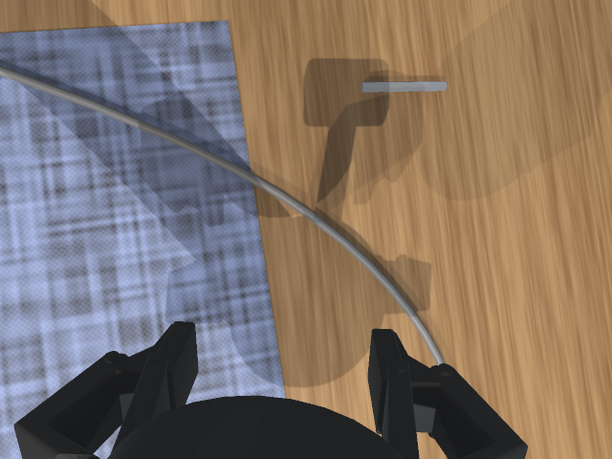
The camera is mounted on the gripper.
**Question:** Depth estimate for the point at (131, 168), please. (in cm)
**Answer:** approx. 23.5 cm

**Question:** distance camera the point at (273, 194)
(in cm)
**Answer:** approx. 24.3 cm

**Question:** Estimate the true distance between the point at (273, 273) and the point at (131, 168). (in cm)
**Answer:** approx. 9.7 cm

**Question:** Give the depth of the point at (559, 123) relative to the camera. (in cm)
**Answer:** approx. 28.4 cm

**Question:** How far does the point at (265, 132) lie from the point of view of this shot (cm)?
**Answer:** approx. 25.0 cm

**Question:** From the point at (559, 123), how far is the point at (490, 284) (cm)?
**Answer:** approx. 11.8 cm

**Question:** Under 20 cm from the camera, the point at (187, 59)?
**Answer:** no

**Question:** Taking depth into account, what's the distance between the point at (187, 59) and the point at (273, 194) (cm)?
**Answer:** approx. 9.1 cm

